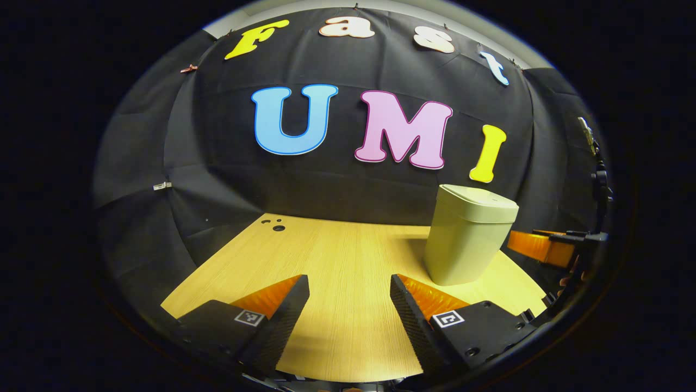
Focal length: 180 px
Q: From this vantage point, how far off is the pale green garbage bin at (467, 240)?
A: ~331 millimeters
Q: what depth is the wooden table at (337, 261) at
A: ~510 millimeters
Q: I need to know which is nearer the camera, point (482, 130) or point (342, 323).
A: Point (342, 323)
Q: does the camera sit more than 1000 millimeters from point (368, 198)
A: Nope
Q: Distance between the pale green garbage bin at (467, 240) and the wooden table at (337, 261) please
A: ~376 millimeters
